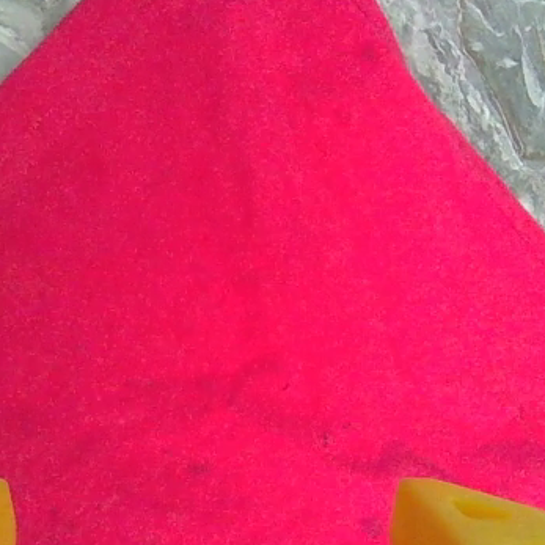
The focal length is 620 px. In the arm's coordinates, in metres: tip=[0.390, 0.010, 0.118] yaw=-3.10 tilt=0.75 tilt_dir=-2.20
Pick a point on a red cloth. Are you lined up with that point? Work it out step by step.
Red cloth: pixel (204, 289)
Where the gripper would land if lowered vertically: (34, 438)
Offset right in the image ≈ 0.056 m
Offset up in the image ≈ 0.045 m
Image right, in the arm's axes = (cos(yaw), sin(yaw)) = (cos(-3.10), sin(-3.10)) = (-0.999, -0.042)
Image up, in the arm's axes = (-sin(yaw), cos(yaw)) = (0.042, -0.999)
Move = offset right · image right + offset up · image up = 0.056 · (-0.999, -0.042) + 0.045 · (0.042, -0.999) = (-0.054, -0.047) m
New position = tip + move = (0.390, 0.010) + (-0.054, -0.047) = (0.336, -0.037) m
Length of the move = √((-0.054)² + (-0.047)²) = 0.072 m
Lined up (within 0.02 m)? 0.072 ≥ 0.02, so no
